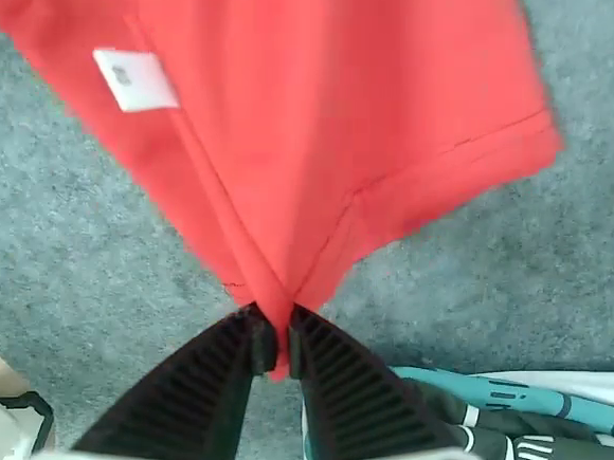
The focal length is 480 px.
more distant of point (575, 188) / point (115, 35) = point (575, 188)
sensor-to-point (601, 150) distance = 19.3 cm
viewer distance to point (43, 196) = 20.4 cm
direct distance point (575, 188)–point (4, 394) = 29.8 cm
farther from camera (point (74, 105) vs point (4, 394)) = point (4, 394)
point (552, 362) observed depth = 23.8 cm
